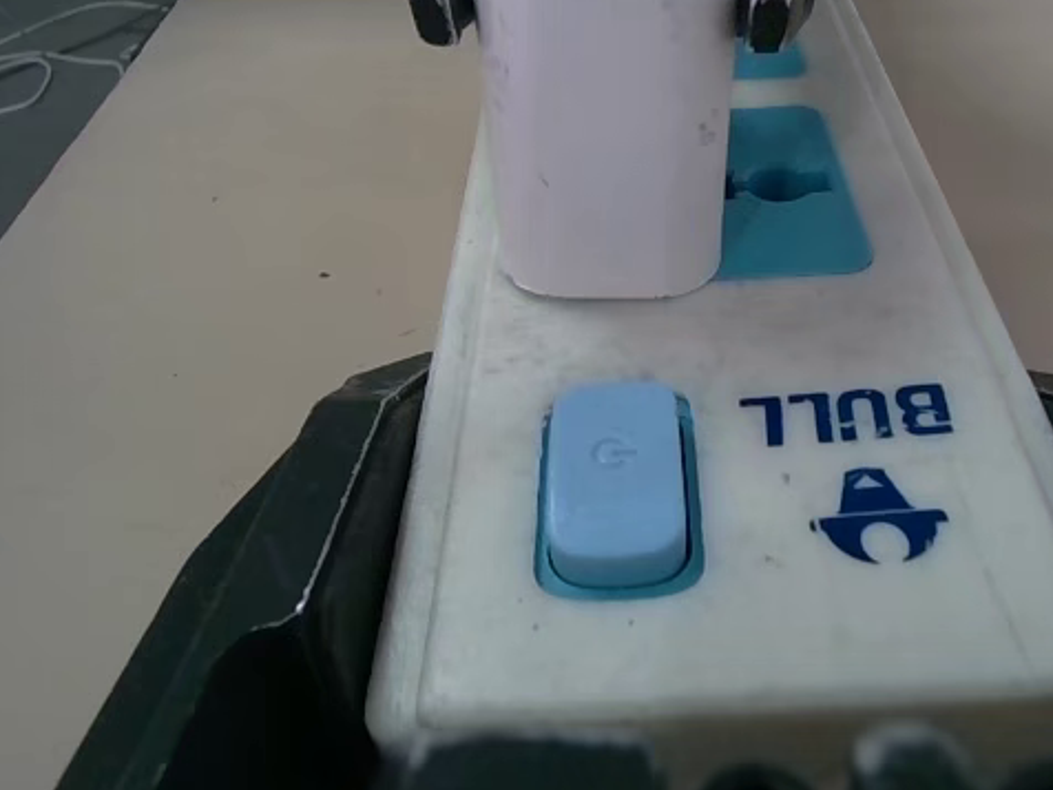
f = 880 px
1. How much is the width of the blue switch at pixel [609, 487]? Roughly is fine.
around 1 centimeter
